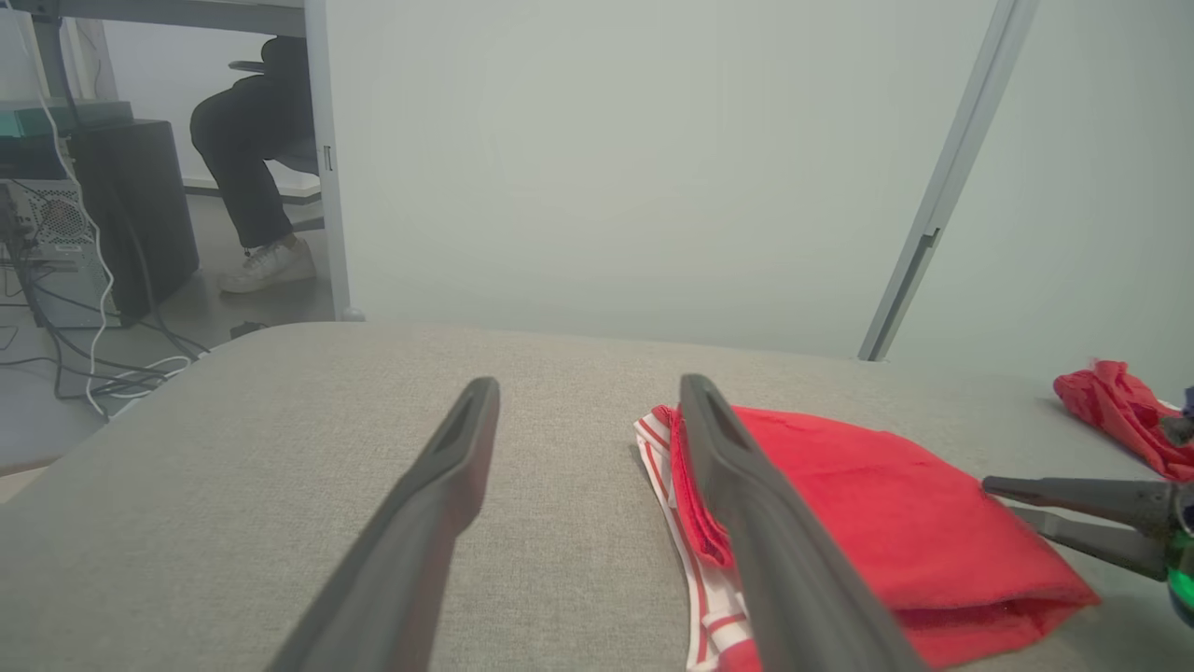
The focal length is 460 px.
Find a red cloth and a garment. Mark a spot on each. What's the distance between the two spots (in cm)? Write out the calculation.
Red cloth: at (1104, 395), depth ~ 45.4 cm
Garment: at (255, 118), depth ~ 129.6 cm
Gap in the image plane ~ 171.9 cm
Depth gap = 129.6 - 45.4 = 84.2 cm
Straight-line distance = sqrt(gap in the image plane**2 + depth gap**2) = sqrt(171.9**2 + 84.2**2) = 191.4 cm
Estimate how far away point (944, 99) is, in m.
0.73
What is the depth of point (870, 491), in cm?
26.3
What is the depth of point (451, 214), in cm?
78.3
